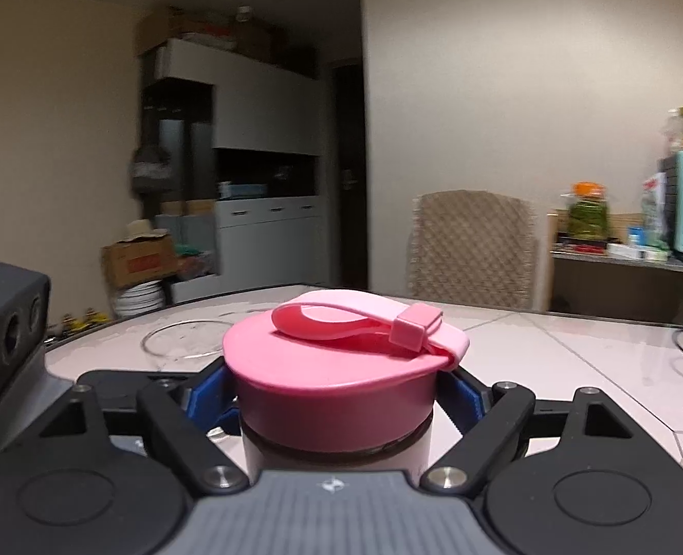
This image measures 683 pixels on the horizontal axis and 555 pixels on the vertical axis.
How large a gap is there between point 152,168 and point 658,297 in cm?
255.4

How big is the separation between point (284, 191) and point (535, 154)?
7.400 feet

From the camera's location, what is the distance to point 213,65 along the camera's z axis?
2054mm

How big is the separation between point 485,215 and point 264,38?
2.229 meters

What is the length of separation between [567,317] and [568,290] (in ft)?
1.687

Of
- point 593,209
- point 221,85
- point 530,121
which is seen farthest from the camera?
point 221,85

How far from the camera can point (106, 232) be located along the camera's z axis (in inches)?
77.52

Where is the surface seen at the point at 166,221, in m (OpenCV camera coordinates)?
(-1.216, -0.387, 2.445)

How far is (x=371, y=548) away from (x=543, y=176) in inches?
53.91

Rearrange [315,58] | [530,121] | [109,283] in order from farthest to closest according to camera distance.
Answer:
[315,58], [109,283], [530,121]

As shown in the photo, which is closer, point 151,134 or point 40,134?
point 40,134

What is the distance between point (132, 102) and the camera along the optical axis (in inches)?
77.21

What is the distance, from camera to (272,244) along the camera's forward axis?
271.6cm

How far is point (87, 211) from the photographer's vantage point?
1838 mm

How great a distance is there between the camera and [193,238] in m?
2.399

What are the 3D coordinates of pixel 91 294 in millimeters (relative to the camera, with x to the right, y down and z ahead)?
(-1474, 102, 1913)

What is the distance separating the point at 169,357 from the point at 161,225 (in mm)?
2485

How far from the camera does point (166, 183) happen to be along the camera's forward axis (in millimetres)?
2172

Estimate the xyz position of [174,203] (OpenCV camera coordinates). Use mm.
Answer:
(-1137, -508, 2411)

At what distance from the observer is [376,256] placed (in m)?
1.560

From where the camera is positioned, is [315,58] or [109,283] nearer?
[109,283]

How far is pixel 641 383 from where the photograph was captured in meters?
0.316

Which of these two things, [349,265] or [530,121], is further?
[349,265]
